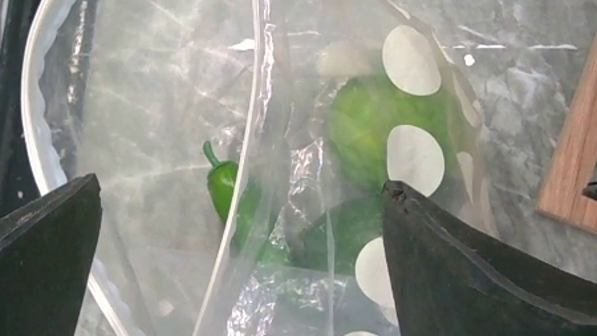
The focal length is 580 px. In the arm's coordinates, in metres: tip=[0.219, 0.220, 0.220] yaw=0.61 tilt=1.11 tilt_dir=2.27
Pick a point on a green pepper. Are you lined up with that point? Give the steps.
Green pepper: pixel (273, 254)
Where the gripper would land if lowered vertically: (255, 203)
Error right in the image ≈ 0.003 m
Error up in the image ≈ -0.015 m
Image right, in the arm's axes = (cos(yaw), sin(yaw)) = (cos(0.61), sin(0.61)) = (0.820, 0.573)
Image up, in the arm's axes = (-sin(yaw), cos(yaw)) = (-0.573, 0.820)
Move = error right · image right + error up · image up = 0.003 · (0.820, 0.573) + (-0.015) · (-0.573, 0.820) = (0.011, -0.011) m
Goal = tip + move = (0.219, 0.220) + (0.011, -0.011) = (0.230, 0.209) m
Length of the move = √(0.011² + (-0.011)²) = 0.016 m
Lined up (within 0.02 m)? 0.016 < 0.02, so yes
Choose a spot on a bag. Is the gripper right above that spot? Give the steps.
Bag: pixel (218, 44)
Where the gripper would land if lowered vertically: (255, 203)
Error right in the image ≈ -0.064 m
Error up in the image ≈ 0.125 m
Image right, in the arm's axes = (cos(yaw), sin(yaw)) = (cos(0.61), sin(0.61)) = (0.820, 0.573)
Image up, in the arm's axes = (-sin(yaw), cos(yaw)) = (-0.573, 0.820)
Move = error right · image right + error up · image up = -0.064 · (0.820, 0.573) + 0.125 · (-0.573, 0.820) = (-0.124, 0.066) m
Goal = tip + move = (0.219, 0.220) + (-0.124, 0.066) = (0.095, 0.286) m
Length of the move = √((-0.124)² + 0.066²) = 0.140 m
Lined up (within 0.02 m)? 0.140 ≥ 0.02, so no
